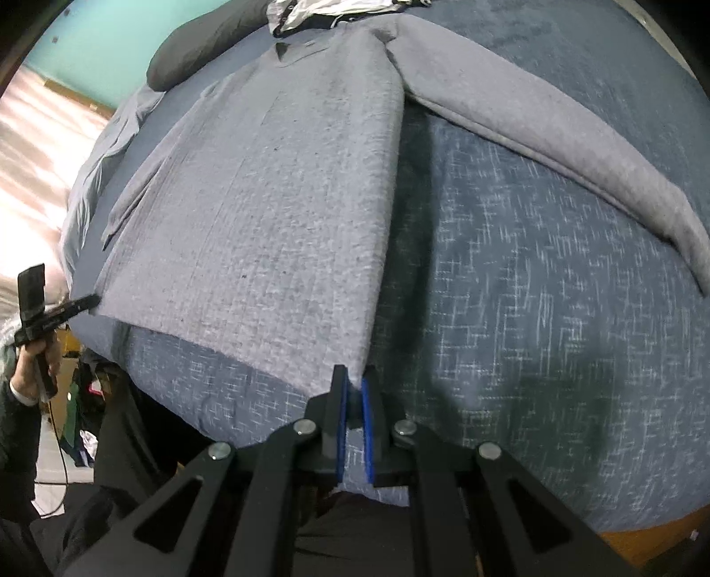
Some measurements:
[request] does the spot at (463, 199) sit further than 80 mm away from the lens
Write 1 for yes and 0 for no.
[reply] 1
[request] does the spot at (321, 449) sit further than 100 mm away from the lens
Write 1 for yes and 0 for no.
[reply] 0
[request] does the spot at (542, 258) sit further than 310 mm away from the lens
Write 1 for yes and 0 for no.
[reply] 0
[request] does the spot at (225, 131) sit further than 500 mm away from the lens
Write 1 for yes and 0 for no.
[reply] 0
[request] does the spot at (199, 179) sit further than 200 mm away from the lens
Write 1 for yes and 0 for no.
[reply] 1
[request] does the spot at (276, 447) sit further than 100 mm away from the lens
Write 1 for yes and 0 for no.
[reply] 0
